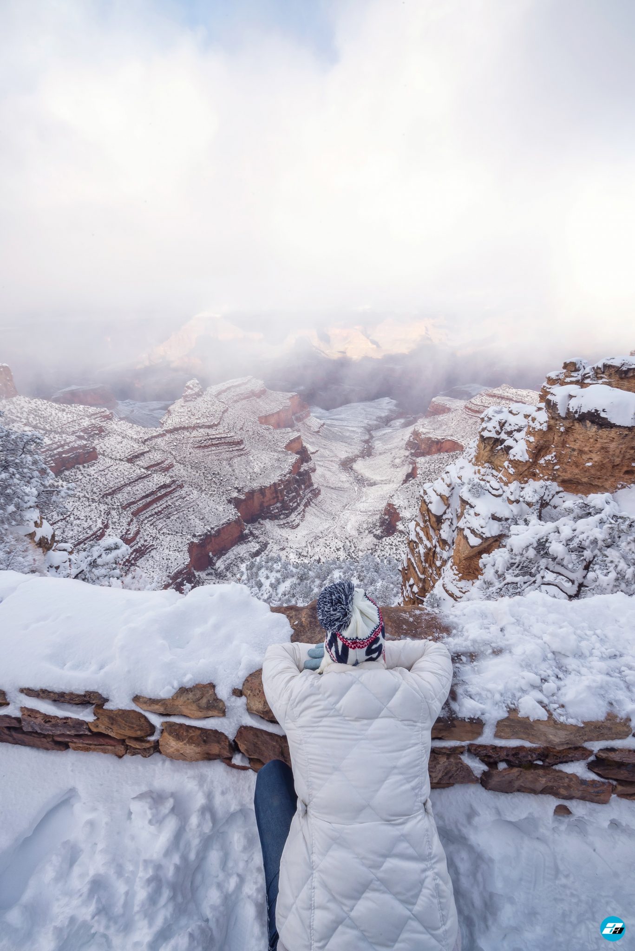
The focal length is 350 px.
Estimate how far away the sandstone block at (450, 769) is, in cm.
238.1
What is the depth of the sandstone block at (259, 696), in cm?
240.8
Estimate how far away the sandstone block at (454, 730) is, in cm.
230.3
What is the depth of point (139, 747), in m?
2.52
